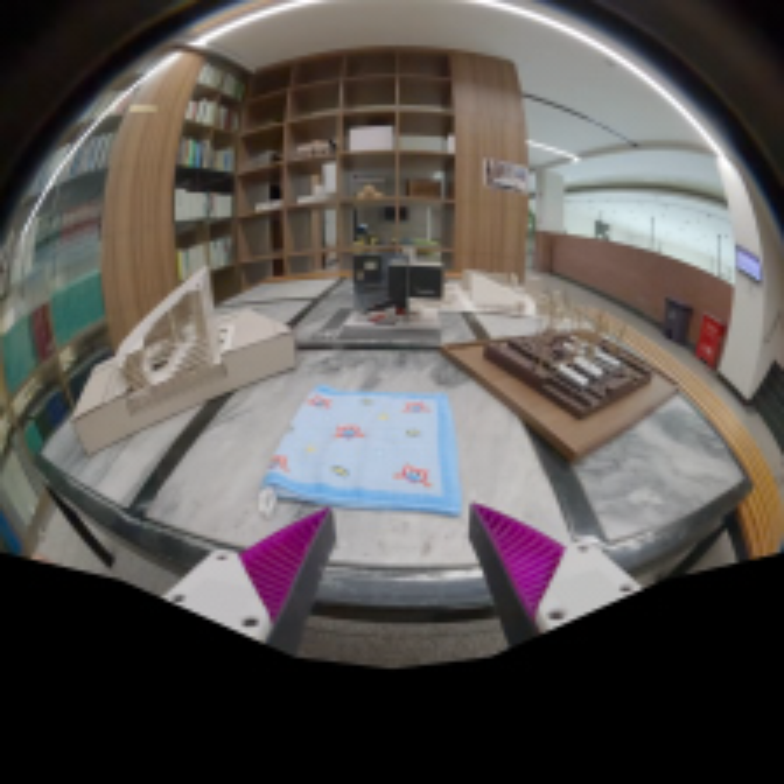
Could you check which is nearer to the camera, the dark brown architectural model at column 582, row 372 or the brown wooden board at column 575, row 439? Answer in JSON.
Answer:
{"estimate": "brown wooden board"}
